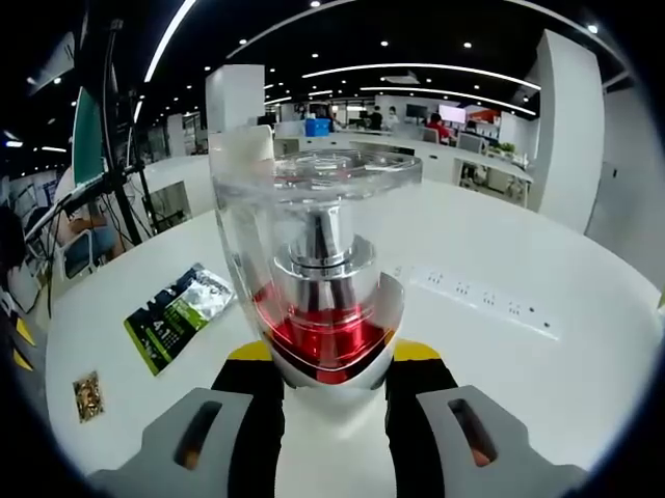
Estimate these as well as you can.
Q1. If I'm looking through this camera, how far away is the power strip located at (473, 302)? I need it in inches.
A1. 9.0 in

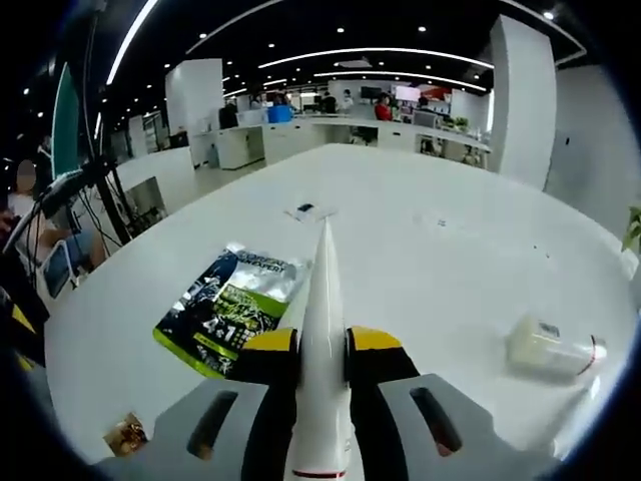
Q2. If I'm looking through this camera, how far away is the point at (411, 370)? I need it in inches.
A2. 2.5 in

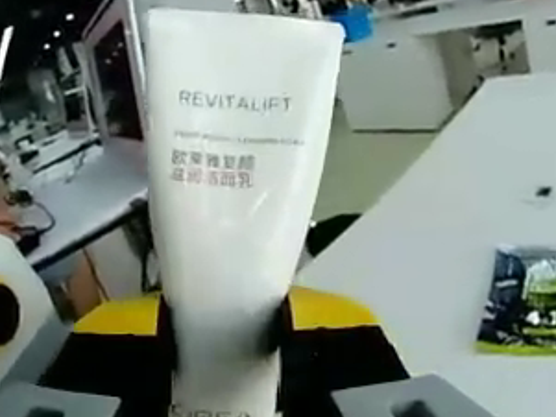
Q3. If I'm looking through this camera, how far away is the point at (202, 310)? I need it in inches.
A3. 3.8 in

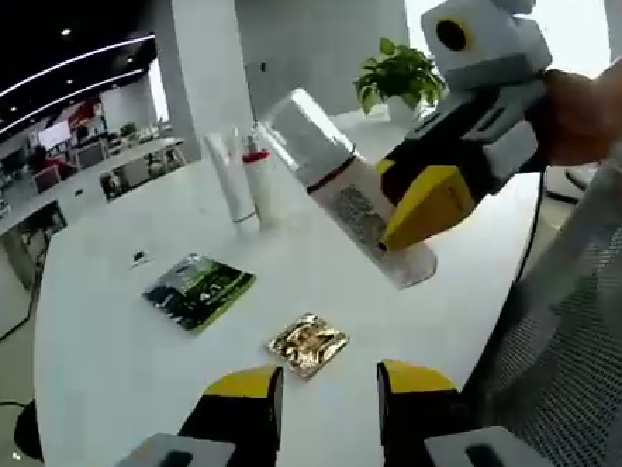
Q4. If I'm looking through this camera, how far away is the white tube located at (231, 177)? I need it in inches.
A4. 17.1 in

